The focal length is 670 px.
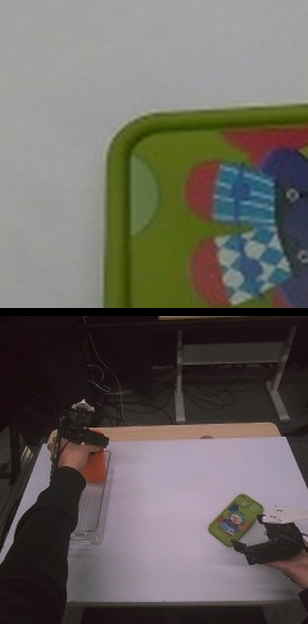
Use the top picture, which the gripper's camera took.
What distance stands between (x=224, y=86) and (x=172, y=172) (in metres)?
0.043

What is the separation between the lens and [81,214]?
0.180 m

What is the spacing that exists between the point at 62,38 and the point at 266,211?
9.9cm

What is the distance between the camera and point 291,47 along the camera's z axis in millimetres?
215

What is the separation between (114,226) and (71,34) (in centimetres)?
8.4

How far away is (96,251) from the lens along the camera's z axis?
173 millimetres

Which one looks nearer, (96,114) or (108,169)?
(108,169)

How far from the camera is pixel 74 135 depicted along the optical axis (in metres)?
0.198

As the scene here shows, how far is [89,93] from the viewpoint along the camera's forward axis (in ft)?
0.683

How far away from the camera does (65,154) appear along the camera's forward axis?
7.65 inches

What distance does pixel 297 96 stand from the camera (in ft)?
0.661

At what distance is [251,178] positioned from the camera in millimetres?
172

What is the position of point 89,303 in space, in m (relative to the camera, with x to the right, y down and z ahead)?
(-0.016, 0.037, 0.164)

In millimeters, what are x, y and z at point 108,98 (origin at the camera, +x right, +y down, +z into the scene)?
(-14, -17, 206)

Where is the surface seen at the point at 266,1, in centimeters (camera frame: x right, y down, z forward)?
(3.9, -5.2, 22.9)

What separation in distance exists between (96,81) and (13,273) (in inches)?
2.73

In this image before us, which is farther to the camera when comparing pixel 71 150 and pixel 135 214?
pixel 71 150

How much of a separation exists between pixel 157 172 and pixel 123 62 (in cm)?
5.3

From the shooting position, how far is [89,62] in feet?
0.710

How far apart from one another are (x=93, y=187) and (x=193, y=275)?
4.4 cm
